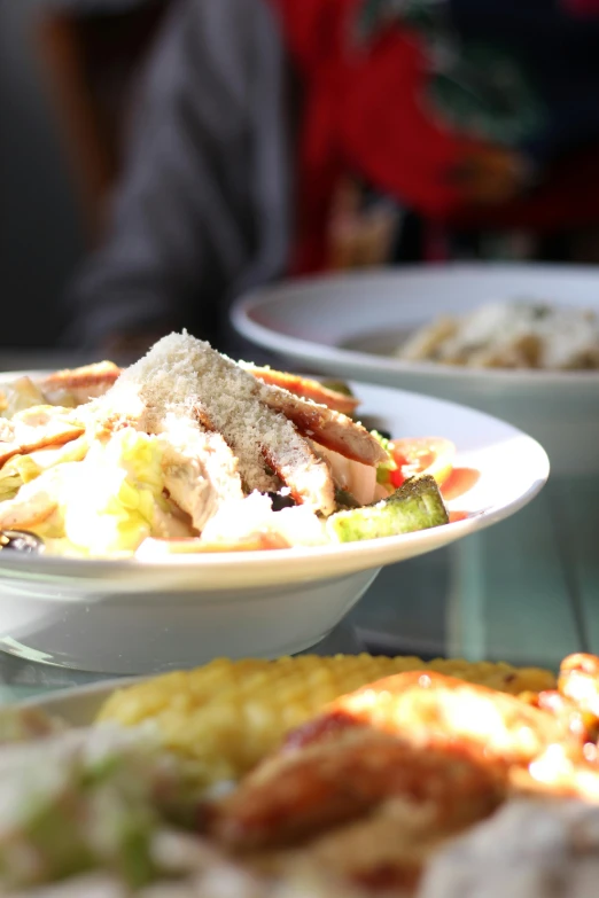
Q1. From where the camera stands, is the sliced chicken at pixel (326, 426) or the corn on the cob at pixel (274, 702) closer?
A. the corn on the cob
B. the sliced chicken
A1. A. the corn on the cob

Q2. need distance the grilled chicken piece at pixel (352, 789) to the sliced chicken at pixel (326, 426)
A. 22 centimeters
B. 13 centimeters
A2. A. 22 centimeters

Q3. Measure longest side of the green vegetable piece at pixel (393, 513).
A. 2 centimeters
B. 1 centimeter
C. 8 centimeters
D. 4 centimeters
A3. D. 4 centimeters

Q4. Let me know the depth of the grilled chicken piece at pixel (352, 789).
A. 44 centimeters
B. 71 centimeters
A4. A. 44 centimeters

